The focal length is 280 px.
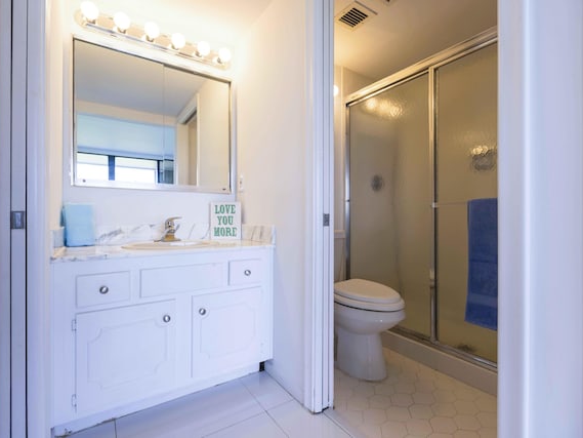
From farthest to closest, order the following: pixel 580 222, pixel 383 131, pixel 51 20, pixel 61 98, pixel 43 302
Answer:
pixel 383 131 → pixel 61 98 → pixel 51 20 → pixel 43 302 → pixel 580 222

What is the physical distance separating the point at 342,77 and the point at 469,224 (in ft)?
5.35

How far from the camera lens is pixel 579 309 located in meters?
0.51

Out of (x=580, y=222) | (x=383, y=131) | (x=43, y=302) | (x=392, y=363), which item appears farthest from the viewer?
(x=383, y=131)

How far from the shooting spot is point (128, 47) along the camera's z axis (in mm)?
1634

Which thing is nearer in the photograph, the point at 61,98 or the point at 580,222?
the point at 580,222

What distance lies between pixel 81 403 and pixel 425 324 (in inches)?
79.5

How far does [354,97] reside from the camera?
240cm

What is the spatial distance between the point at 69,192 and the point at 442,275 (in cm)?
238

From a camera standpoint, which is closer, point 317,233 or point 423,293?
point 317,233

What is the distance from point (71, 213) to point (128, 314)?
59 centimetres

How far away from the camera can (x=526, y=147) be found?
1.86 ft

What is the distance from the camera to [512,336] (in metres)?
0.59

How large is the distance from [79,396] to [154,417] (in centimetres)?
34

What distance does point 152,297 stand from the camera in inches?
49.1

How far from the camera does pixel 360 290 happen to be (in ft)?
5.71

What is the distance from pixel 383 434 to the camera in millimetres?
1208

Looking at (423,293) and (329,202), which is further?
(423,293)

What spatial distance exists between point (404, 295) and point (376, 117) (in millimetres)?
1466

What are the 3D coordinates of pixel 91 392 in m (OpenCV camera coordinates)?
(-0.83, 0.72, 1.13)

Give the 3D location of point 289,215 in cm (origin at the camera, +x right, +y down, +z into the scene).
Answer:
(-1, -2, 148)

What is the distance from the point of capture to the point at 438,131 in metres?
1.98

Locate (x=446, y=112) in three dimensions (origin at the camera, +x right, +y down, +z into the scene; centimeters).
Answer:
(106, -73, 195)
